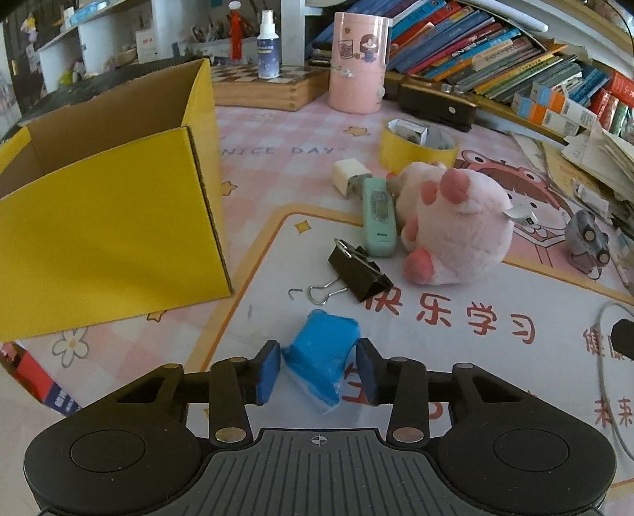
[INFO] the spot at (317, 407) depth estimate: 6 in.
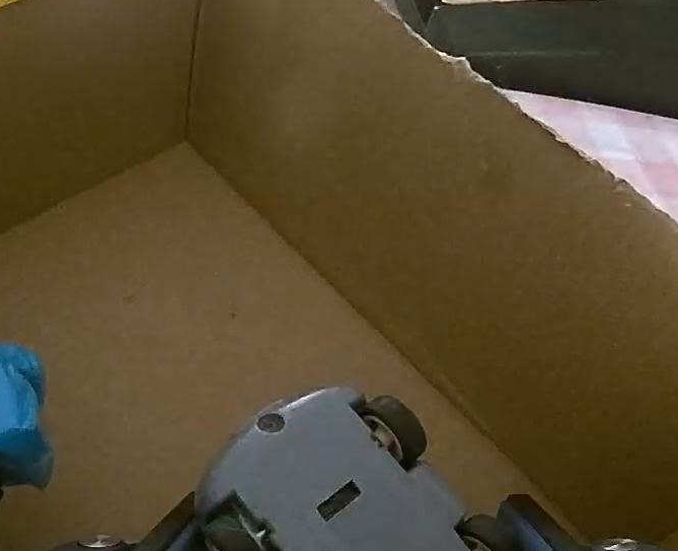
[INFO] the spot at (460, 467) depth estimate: 10 in.
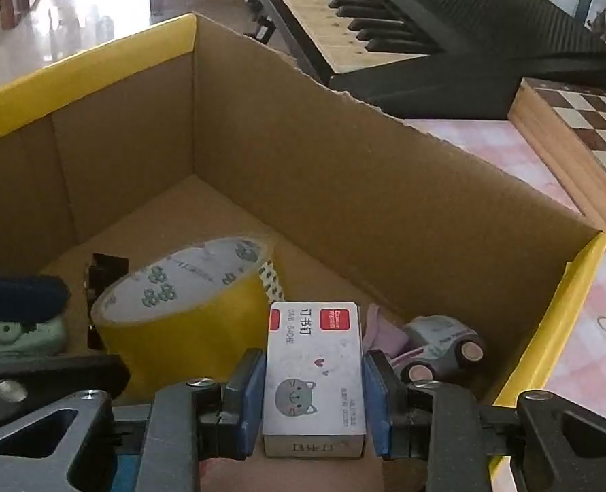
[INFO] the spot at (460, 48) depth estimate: 19 in.
